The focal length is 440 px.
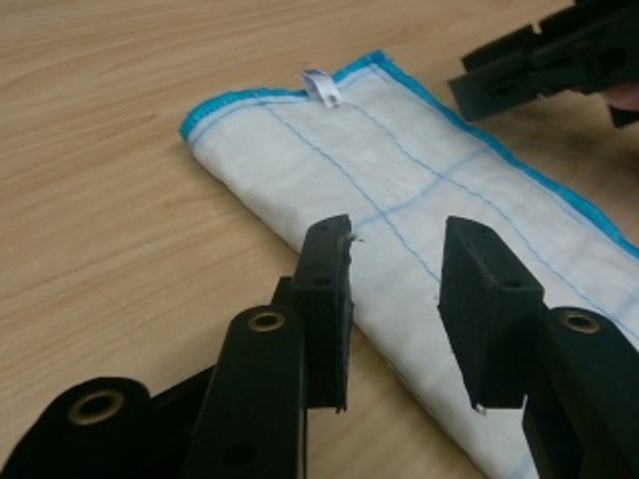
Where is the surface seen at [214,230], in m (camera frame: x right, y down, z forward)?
(-0.043, -0.004, 0.183)

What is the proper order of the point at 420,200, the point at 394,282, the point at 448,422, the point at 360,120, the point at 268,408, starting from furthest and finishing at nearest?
the point at 360,120 > the point at 420,200 > the point at 394,282 > the point at 448,422 > the point at 268,408

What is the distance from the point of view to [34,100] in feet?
0.740

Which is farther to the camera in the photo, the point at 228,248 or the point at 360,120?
the point at 360,120

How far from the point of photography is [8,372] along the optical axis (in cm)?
14.3

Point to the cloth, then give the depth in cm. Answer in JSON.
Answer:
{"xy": [494, 190], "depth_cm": 20.9}

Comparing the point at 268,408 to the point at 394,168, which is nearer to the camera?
the point at 268,408

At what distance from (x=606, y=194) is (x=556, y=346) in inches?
7.73

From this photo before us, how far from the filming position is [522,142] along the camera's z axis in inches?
9.34

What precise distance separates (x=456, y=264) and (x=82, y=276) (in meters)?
0.137

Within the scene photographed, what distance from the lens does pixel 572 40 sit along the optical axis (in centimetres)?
16.8

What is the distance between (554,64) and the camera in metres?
0.178

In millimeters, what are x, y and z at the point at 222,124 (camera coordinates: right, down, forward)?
(-44, -52, 202)

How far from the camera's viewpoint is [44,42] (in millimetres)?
258

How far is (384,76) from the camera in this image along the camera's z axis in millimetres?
255

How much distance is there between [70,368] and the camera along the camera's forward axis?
14.4 cm

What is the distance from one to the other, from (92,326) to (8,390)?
1.09 inches

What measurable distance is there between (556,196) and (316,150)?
0.123m
